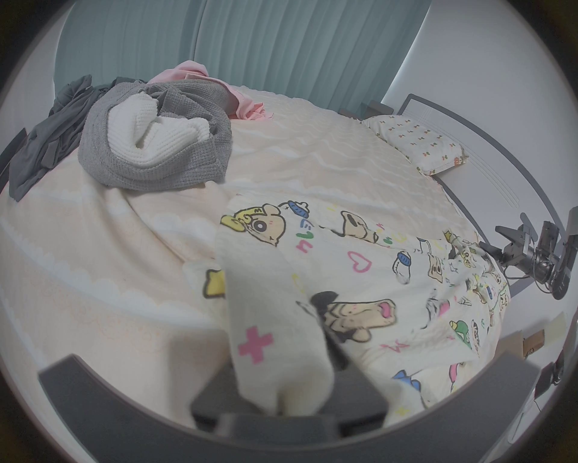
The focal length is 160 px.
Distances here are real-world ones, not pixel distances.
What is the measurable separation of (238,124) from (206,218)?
24.4 centimetres

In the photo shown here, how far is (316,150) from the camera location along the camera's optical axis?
252 millimetres

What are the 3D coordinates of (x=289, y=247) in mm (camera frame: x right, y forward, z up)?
(1, 109, -11)

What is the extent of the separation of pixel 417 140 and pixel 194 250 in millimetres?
1120

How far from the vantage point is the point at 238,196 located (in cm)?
11.4

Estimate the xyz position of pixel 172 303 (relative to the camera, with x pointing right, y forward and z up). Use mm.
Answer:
(-62, 67, -39)

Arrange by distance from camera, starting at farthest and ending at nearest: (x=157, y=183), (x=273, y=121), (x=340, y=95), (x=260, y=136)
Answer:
(x=340, y=95)
(x=273, y=121)
(x=260, y=136)
(x=157, y=183)

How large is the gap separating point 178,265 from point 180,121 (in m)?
0.130

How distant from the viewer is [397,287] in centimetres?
11.5

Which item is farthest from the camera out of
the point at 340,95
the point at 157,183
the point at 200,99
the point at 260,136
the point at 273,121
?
the point at 340,95

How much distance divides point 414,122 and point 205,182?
1366 mm

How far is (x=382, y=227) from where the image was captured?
156mm

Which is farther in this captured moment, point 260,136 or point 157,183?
point 260,136

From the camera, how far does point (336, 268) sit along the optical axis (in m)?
0.114

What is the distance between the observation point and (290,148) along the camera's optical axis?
0.225m

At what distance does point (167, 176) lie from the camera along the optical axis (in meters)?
0.108

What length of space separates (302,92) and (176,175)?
4.796 feet

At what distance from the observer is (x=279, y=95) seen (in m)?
0.740

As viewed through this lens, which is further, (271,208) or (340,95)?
(340,95)

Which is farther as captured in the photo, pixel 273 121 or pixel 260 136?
pixel 273 121

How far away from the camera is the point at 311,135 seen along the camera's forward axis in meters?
0.308

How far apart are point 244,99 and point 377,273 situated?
1.162ft

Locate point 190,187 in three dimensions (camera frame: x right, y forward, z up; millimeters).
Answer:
(-89, 126, 40)
